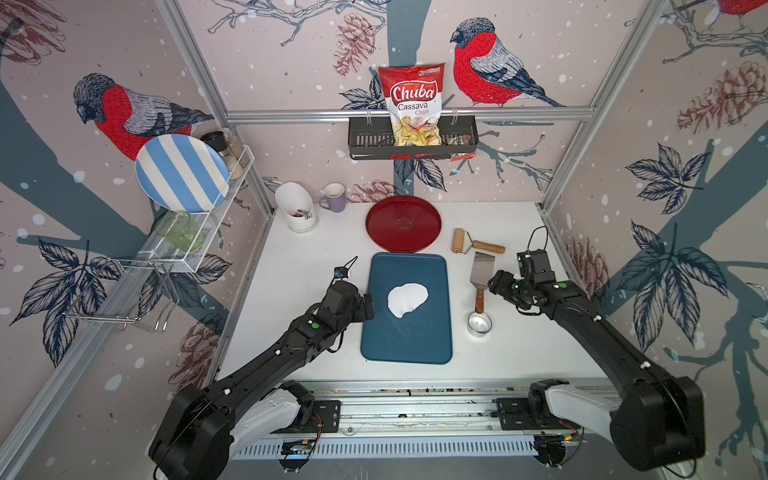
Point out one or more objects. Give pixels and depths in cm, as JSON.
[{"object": "white cutlery holder", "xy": [295, 199], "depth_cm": 109.9}, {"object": "spice jar silver lid", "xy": [235, 147], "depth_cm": 86.9}, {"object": "green glass cup", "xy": [178, 227], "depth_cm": 71.9}, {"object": "blue striped plate", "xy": [181, 173], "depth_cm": 74.1}, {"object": "purple mug", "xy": [334, 199], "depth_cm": 116.4}, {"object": "spice jar dark lid", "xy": [219, 141], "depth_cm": 80.2}]
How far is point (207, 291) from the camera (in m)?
0.890
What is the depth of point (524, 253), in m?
0.660
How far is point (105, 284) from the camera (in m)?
0.588
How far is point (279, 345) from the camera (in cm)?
53.9
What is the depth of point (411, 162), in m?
1.144
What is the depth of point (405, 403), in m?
0.784
